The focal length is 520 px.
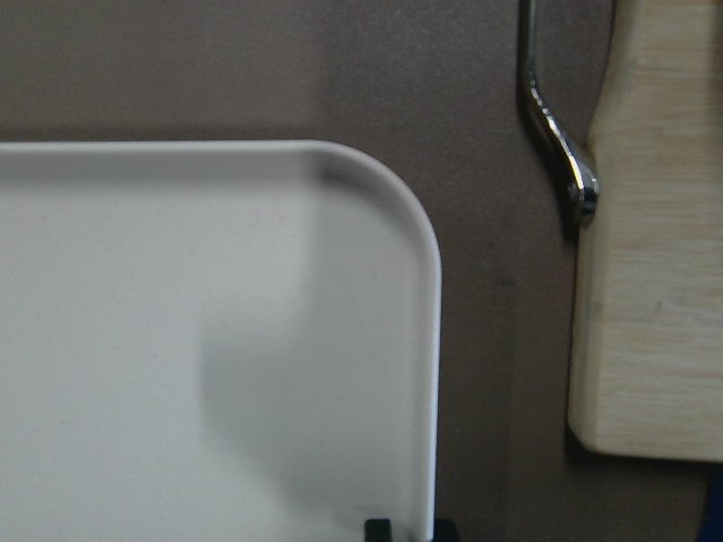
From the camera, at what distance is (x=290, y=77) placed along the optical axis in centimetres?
14.5

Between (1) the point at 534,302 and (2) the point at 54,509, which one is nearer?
(1) the point at 534,302

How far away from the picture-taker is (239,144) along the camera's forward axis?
5.58 inches

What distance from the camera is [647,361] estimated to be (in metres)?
0.127

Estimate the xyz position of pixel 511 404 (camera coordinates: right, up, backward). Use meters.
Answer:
(0.042, -0.037, -0.146)

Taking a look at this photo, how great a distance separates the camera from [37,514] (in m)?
0.164

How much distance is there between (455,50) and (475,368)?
0.285ft

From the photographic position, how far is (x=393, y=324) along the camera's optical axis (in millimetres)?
148

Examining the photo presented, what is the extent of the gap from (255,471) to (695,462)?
0.124 metres

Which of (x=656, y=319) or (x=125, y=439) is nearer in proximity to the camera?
(x=656, y=319)

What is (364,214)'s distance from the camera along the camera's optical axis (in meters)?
0.146

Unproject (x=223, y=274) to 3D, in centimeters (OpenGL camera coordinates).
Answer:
(-4.0, -0.1, -15.2)

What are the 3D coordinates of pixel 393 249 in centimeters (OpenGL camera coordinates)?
(0.9, 0.6, -14.6)

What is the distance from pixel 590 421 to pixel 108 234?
0.468 ft

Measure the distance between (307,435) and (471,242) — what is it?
7.3cm

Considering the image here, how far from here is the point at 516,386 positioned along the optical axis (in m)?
0.146

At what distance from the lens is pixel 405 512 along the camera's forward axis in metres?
0.152

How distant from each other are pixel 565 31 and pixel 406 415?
112mm

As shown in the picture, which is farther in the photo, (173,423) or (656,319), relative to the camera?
(173,423)

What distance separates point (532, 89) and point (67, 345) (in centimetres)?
15.3

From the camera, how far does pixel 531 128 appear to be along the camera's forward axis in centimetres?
13.9
